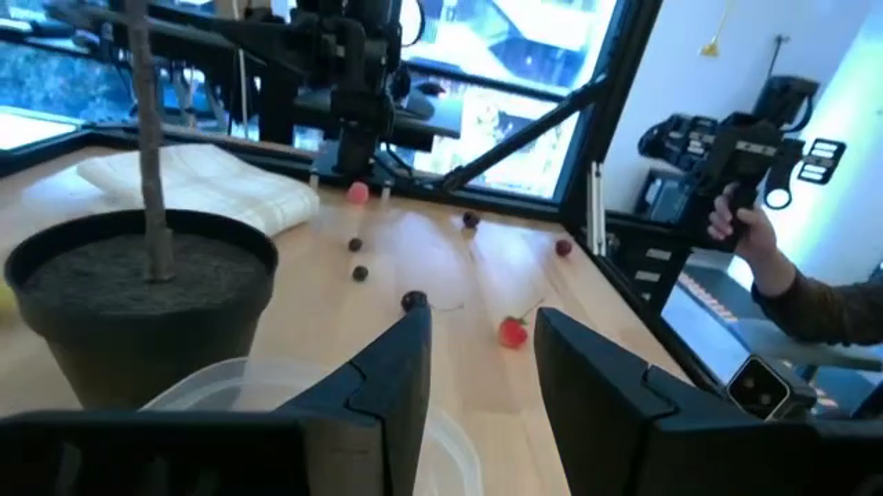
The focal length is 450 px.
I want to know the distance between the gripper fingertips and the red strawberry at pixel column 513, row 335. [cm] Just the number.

30.3

